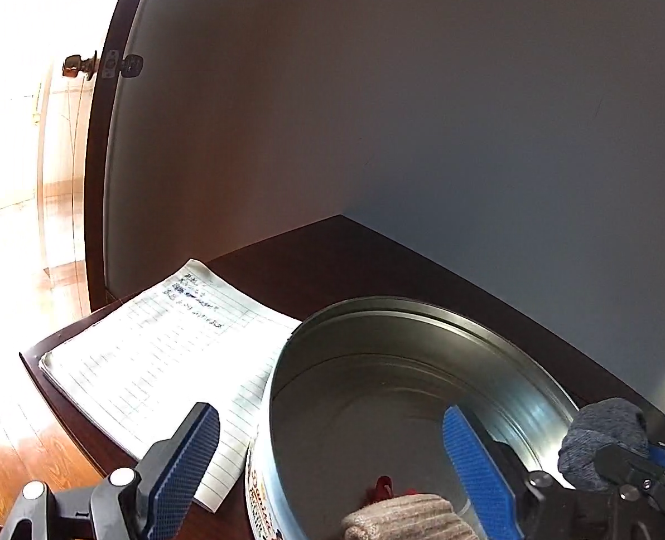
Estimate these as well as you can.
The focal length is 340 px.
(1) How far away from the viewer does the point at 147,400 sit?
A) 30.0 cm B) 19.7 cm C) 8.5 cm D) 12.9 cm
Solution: B
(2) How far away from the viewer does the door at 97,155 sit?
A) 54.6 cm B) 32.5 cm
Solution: A
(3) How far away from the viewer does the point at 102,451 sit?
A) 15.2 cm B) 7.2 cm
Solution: A
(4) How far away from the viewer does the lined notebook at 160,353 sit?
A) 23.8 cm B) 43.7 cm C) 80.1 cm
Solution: A
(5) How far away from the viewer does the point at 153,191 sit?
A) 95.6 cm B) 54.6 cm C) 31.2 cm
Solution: A
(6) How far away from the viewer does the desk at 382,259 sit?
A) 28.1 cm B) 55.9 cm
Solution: B
